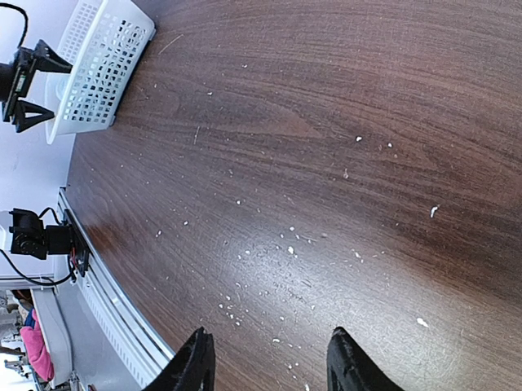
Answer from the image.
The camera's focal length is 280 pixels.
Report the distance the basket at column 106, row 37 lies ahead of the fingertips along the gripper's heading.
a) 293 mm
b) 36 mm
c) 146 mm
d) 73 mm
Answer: a
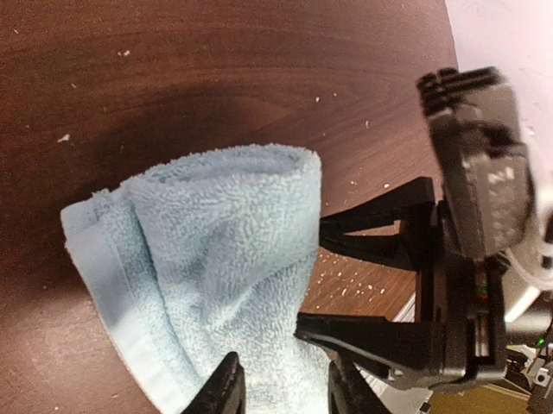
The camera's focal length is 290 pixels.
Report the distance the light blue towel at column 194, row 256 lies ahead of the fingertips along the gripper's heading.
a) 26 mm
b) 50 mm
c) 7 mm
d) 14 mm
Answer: a
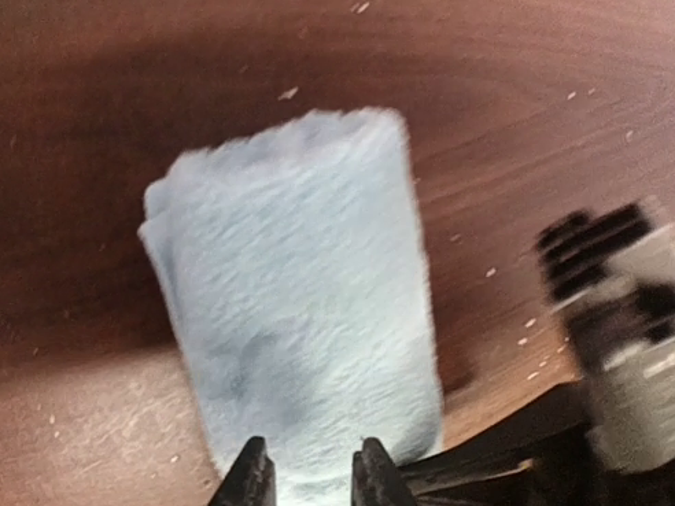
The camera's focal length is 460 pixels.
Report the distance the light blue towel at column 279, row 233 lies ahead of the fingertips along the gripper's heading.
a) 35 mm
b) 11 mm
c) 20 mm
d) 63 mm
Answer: a
